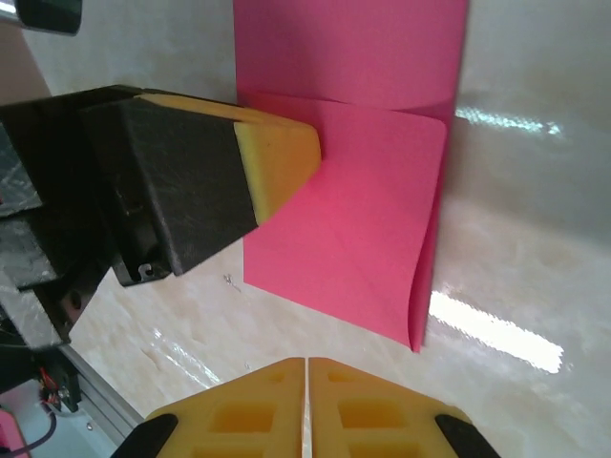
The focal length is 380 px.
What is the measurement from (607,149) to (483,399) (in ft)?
0.304

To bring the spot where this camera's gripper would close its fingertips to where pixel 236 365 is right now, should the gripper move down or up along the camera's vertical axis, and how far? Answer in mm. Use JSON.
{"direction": "down", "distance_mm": 44}

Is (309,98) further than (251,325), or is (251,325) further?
(251,325)

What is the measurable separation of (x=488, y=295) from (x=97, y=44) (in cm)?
24.1

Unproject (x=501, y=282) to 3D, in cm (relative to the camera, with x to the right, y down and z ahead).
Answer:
(6.4, 1.6, 12.1)

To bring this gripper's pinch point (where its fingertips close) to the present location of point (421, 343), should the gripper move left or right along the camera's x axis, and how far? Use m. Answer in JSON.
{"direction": "right", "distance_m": 0.044}

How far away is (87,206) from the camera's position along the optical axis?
10.2 cm

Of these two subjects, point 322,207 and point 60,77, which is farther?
point 60,77

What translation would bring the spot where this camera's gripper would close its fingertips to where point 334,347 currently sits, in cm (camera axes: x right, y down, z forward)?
(1.3, 1.7, 7.9)

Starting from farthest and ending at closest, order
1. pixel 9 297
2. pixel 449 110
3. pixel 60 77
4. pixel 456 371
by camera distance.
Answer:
pixel 60 77 > pixel 456 371 > pixel 449 110 > pixel 9 297

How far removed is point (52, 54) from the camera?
0.251m

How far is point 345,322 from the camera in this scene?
0.165 metres

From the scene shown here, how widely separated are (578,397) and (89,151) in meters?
0.162

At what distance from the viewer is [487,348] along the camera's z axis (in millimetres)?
130

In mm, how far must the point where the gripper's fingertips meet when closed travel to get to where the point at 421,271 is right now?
64

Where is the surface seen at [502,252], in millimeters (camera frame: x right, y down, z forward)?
(62, 6, 118)

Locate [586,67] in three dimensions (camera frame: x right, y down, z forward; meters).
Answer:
(0.071, -0.042, 0.094)

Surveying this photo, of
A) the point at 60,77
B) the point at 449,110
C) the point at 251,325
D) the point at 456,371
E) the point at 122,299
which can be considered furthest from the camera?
the point at 122,299

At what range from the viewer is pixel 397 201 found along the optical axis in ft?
0.441

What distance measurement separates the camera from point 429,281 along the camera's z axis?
0.136m

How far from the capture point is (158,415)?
0.207 feet

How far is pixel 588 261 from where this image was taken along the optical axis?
0.105 m

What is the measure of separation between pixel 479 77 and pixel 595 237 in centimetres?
5.5

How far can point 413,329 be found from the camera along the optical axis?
5.71 inches

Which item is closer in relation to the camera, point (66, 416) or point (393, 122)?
point (393, 122)

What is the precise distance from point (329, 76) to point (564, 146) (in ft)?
0.257

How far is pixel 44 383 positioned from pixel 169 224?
19.67 inches
